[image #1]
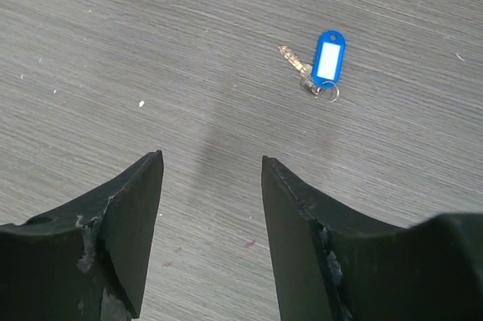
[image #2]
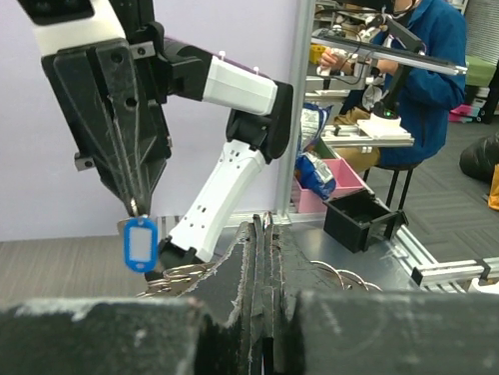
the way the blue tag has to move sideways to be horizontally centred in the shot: right.
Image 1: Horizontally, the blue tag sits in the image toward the right.
